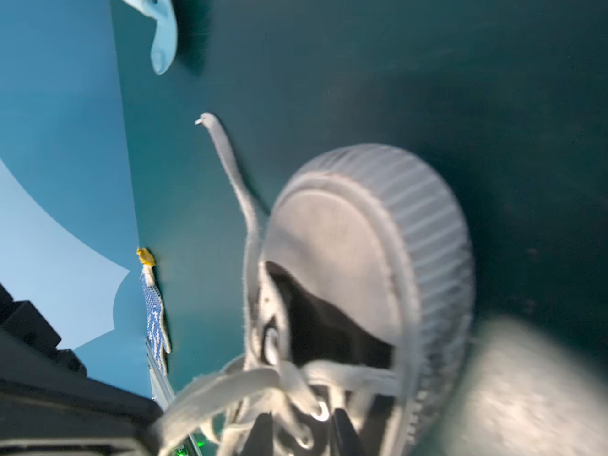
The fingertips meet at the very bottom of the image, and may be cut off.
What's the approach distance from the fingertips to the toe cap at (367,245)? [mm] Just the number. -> 19
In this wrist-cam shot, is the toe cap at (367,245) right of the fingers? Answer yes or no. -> Yes
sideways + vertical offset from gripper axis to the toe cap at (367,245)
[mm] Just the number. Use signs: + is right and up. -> [22, 48]
